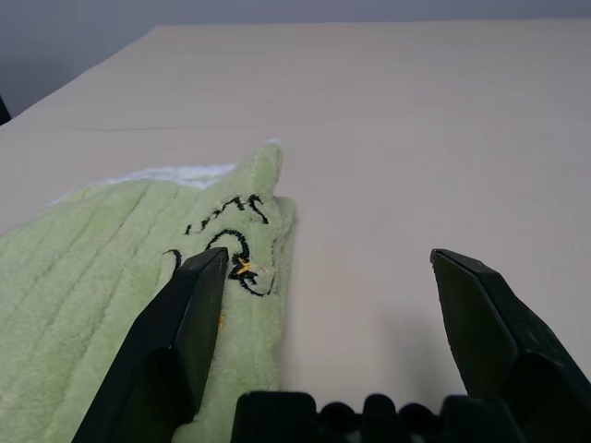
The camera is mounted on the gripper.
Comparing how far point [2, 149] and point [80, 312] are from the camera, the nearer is point [80, 312].
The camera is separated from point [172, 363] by 76 mm.
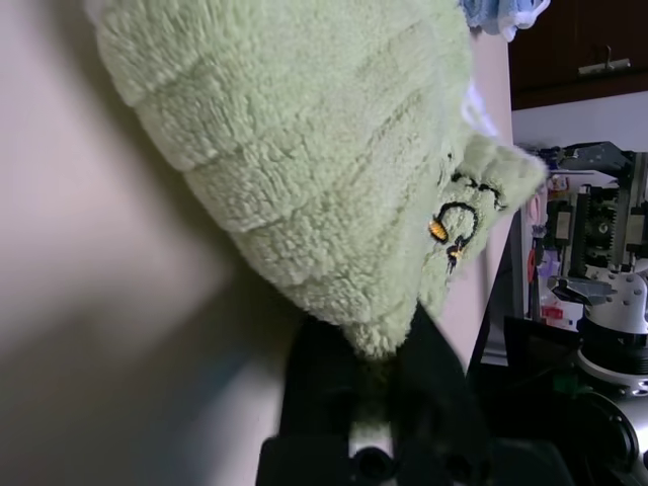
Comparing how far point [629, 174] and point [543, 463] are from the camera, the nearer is point [543, 463].
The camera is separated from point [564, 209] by 285 mm.
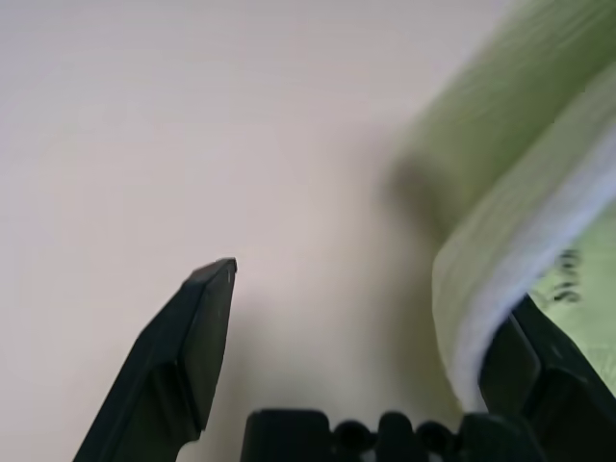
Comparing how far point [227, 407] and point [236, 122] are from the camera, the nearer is point [227, 407].
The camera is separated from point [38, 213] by 240 mm.
